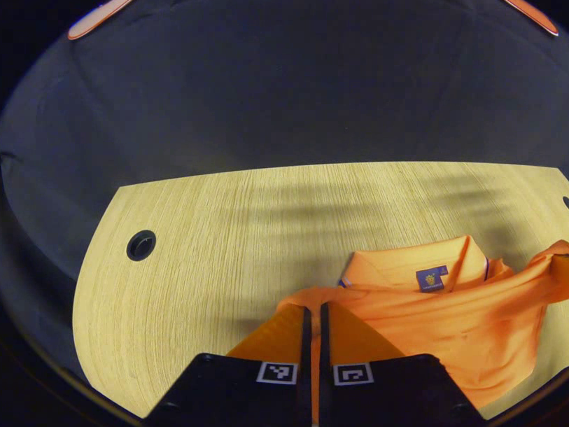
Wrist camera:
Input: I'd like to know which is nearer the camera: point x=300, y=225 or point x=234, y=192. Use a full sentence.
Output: Of point x=300, y=225 and point x=234, y=192, the one in front from the camera's view is point x=300, y=225.
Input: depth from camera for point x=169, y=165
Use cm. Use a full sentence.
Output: Point x=169, y=165 lies at roughly 34.2 cm from the camera.
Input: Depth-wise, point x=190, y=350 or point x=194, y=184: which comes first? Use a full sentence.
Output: Between point x=190, y=350 and point x=194, y=184, the one closer to the camera is point x=190, y=350.
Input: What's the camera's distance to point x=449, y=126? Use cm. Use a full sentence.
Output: Along the camera's viewing axis, point x=449, y=126 is 23.3 cm out.
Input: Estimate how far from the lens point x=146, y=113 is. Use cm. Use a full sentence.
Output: Measured from the camera, point x=146, y=113 is 24.8 cm away.
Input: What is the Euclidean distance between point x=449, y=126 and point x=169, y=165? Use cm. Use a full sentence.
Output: The straight-line distance between point x=449, y=126 and point x=169, y=165 is 44.9 cm.
